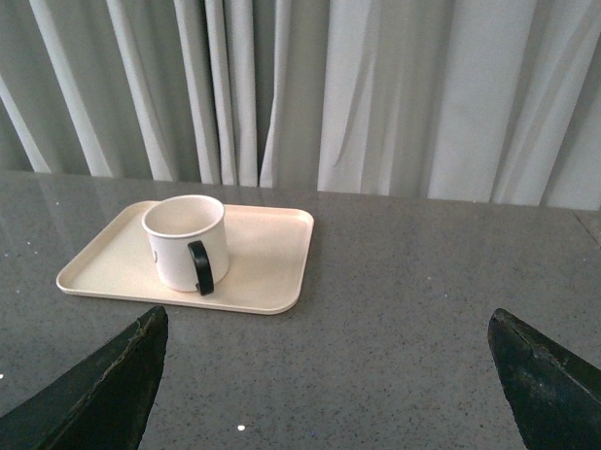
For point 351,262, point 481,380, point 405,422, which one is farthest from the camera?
point 351,262

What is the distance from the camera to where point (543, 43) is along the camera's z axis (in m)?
0.500

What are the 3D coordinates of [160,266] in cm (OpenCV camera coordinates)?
(-16.5, 4.9, 45.4)

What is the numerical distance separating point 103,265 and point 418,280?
41.2 cm

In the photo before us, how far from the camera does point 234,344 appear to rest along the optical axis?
0.397 m

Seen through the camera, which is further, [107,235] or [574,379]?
[107,235]

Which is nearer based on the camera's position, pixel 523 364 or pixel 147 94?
pixel 523 364

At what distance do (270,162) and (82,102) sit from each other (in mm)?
350

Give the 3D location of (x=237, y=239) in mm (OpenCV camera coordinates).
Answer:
(-92, 21, 565)

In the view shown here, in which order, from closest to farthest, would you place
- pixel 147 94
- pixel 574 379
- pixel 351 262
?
1. pixel 574 379
2. pixel 351 262
3. pixel 147 94

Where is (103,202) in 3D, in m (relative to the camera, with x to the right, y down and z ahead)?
(-0.347, -0.039, 0.676)

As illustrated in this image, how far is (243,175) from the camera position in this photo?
70.9 cm

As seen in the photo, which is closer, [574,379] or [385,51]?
[574,379]

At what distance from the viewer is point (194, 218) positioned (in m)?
0.499

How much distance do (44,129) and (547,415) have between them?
35.61 inches

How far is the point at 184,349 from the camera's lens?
1.285 ft

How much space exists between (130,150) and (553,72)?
71.1cm

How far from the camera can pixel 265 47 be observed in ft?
1.917

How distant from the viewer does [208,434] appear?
315 mm

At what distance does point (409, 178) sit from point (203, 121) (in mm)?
366

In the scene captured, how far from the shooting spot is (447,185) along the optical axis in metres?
0.642

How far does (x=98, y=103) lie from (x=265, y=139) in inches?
12.38

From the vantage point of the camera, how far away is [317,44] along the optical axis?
576 mm
